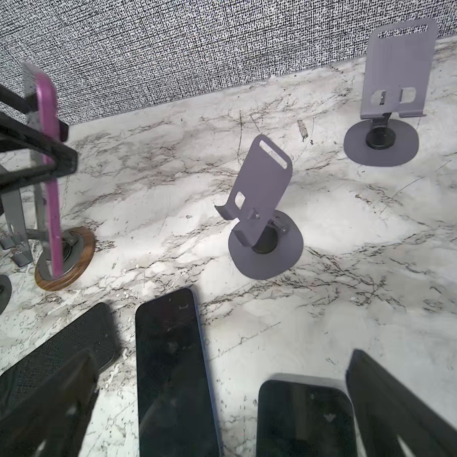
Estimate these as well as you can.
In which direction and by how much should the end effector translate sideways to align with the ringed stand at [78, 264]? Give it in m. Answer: left: 0.207
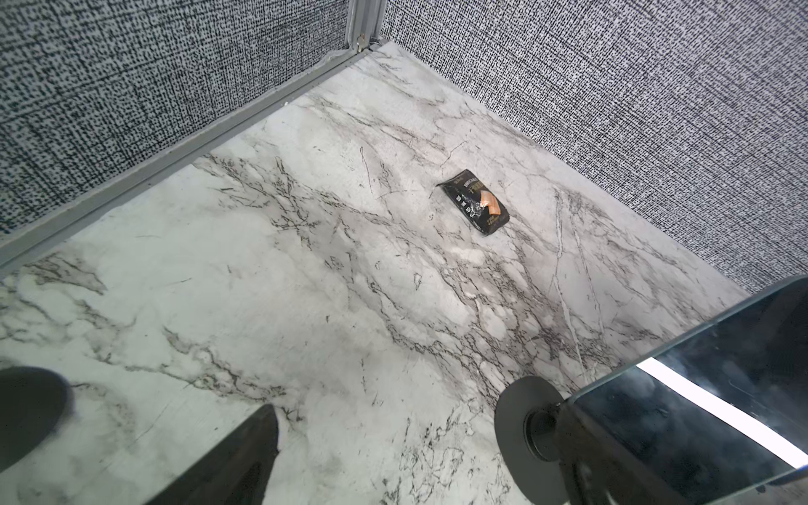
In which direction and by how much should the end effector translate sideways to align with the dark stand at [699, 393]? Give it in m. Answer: right: 0.156
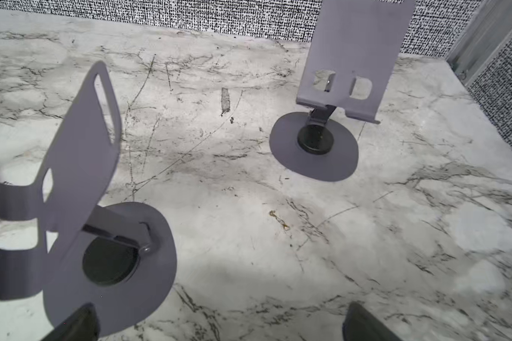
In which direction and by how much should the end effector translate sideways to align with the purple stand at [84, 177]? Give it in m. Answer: left: 0.051
